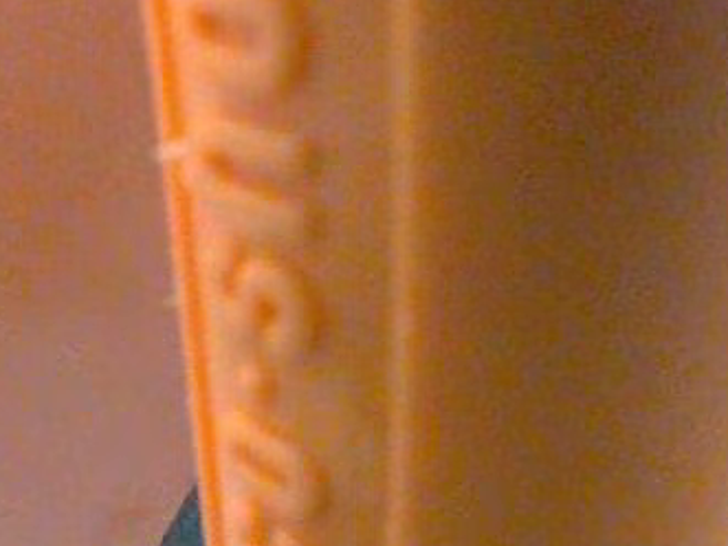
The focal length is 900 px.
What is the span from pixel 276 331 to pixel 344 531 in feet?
0.053

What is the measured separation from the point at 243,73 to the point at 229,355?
21 millimetres

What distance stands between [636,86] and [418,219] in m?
0.015

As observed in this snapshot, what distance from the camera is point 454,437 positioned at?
0.061 m

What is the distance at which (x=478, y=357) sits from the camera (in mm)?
59

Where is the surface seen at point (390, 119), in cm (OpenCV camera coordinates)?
(0.2, -0.9, 5.6)

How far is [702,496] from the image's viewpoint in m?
0.063

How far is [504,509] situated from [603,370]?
12 mm

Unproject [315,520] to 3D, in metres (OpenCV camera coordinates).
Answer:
(-0.004, 0.019, 0.067)

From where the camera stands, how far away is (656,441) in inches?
2.41

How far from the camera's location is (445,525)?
0.208 feet

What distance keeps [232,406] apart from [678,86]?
1.49 inches

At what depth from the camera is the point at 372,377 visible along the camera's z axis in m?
0.062

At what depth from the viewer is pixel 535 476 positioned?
2.42 inches

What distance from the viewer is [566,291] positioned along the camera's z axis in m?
0.057

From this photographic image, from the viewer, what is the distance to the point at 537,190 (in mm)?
55

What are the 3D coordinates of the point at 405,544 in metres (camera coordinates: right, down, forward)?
(0.003, 0.020, 0.065)
